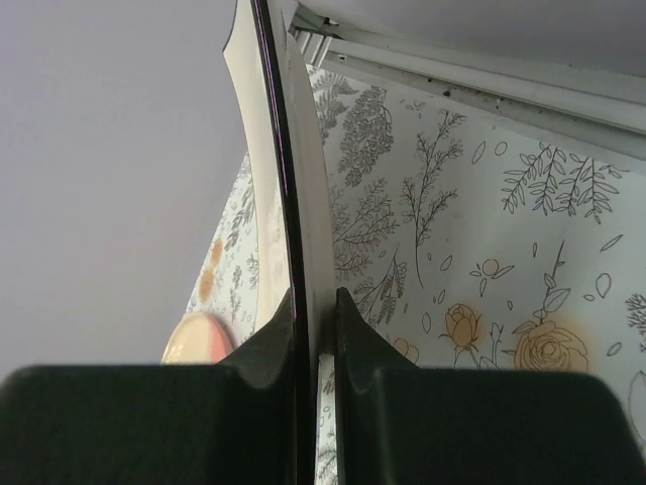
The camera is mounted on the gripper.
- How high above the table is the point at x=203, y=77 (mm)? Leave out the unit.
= 61
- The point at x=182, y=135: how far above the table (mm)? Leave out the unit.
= 61
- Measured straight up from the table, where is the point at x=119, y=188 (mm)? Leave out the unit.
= 102
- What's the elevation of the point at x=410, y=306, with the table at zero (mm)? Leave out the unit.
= 0
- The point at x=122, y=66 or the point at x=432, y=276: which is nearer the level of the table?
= point at x=432, y=276
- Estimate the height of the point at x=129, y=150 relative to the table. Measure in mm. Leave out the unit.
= 103
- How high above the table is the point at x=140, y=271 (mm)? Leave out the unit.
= 57
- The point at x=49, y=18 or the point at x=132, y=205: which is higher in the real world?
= point at x=49, y=18
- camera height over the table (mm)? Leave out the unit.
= 163
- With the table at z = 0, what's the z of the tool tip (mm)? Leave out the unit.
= 73
